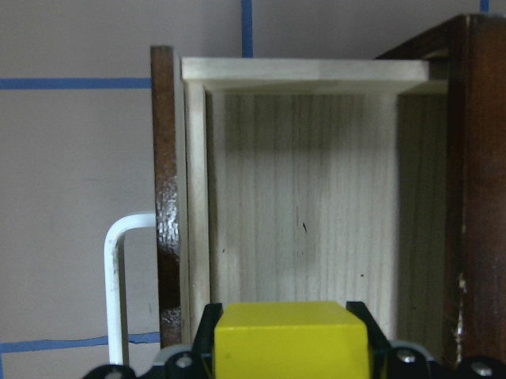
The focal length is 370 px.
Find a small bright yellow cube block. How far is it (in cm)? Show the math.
Pixel: (315, 339)
Edges: (215, 340), (367, 340)
Size in the image = 367 - 215 = 152 px
Actual size ≈ 5.3 cm
Depth = focal length × actual size / size in the image = 370 × 5.3 / 152 = 12.9 cm
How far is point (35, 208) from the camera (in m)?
0.331
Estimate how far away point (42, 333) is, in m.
0.343
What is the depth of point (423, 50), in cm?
17.7
